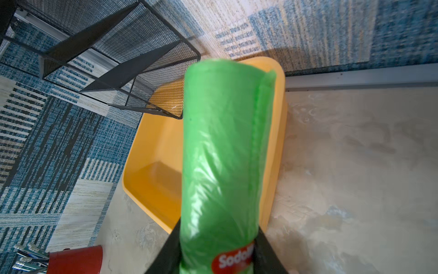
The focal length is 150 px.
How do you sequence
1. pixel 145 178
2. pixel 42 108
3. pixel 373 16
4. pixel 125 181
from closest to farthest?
pixel 373 16 → pixel 125 181 → pixel 145 178 → pixel 42 108

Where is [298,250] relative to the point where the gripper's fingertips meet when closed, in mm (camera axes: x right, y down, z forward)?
(96, 75, 86)

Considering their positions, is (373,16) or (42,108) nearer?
(373,16)

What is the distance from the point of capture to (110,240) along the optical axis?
18.08 inches

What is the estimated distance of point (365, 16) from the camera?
0.163m

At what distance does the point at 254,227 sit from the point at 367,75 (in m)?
0.248

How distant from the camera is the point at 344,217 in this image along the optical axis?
0.165m

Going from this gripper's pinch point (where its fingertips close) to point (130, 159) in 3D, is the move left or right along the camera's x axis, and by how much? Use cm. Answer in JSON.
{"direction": "left", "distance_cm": 21.4}

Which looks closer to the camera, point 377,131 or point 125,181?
point 377,131

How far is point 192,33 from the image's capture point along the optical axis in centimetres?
28.0

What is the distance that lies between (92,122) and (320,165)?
65.3cm

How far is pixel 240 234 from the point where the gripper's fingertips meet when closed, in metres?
0.022

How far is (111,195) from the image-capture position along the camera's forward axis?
0.604 metres

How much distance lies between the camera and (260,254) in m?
0.064

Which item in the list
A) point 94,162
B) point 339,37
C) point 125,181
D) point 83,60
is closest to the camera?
point 339,37

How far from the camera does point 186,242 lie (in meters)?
0.075

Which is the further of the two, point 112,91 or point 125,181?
point 112,91

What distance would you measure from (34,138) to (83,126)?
0.112m

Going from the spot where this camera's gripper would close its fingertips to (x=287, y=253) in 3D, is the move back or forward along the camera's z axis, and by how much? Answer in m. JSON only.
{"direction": "forward", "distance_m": 0.090}

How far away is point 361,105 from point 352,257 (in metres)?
0.157

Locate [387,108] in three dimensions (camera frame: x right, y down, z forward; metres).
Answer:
(0.191, -0.029, 0.171)

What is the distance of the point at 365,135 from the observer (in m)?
0.175

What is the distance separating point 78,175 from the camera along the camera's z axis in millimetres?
520

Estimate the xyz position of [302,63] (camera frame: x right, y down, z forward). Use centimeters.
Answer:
(13.7, -10.8, 24.3)

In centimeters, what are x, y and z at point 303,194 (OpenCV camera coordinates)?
(11.0, 6.8, 19.4)

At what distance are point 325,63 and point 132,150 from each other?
1.409ft

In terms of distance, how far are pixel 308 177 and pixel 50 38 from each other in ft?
2.302
